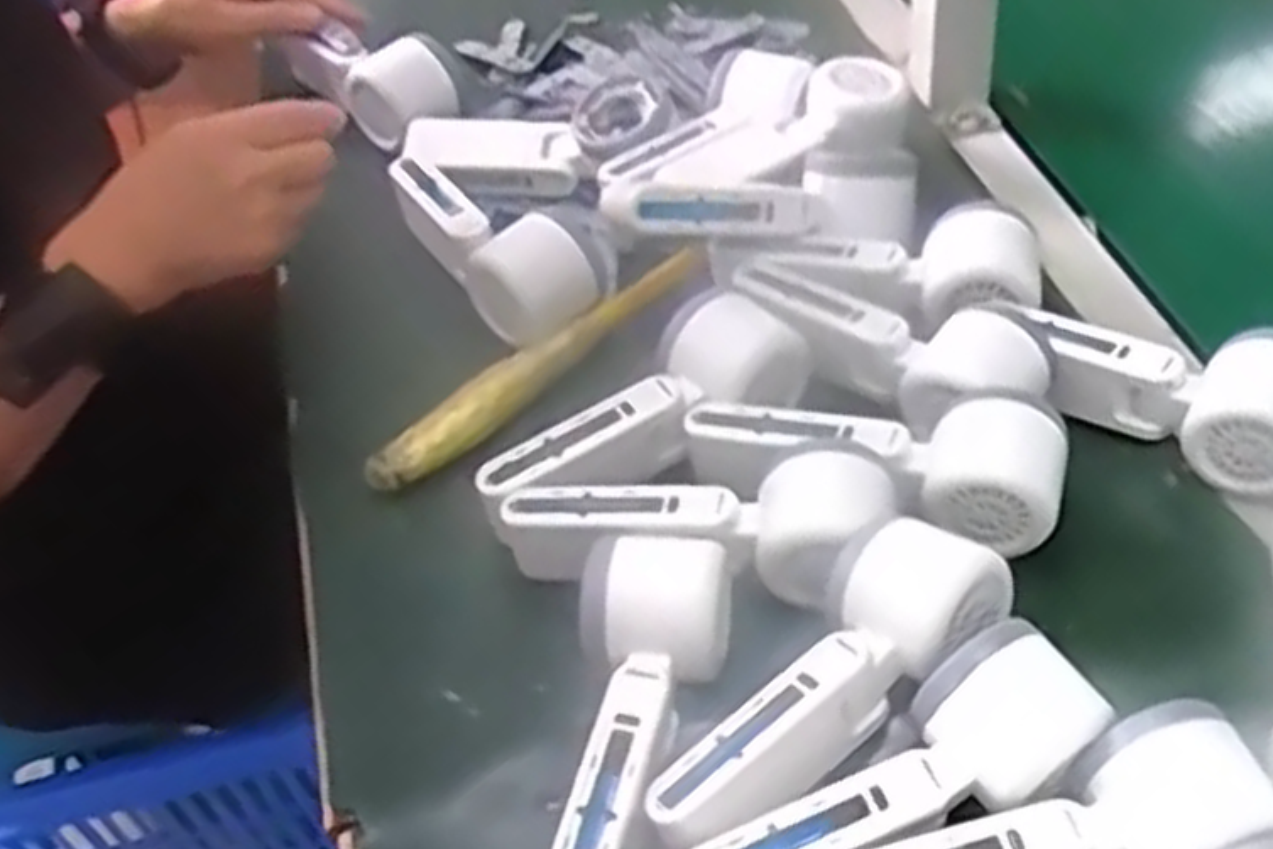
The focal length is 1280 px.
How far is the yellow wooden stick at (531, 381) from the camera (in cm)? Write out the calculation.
Endpoints: (373, 489), (693, 245)
Actual size ≈ 20.2 cm
Size in pixels = √((693 - 373)² + (489 - 245)²) = 402 px
Distance = focal length · actual size / size in pixels = 1280 · 20.2 / 402 = 64.3 cm
